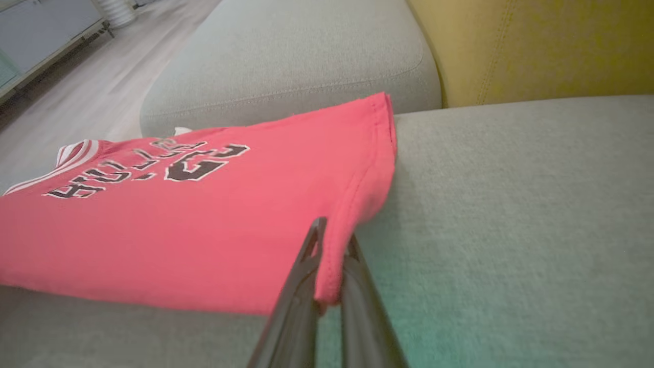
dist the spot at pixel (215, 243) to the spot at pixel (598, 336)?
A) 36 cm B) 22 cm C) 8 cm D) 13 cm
B) 22 cm
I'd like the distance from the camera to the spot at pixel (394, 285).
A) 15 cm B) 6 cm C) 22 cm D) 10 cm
A) 15 cm
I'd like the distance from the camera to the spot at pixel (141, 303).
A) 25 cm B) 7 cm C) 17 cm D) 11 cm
C) 17 cm
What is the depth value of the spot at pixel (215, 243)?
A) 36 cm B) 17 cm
B) 17 cm
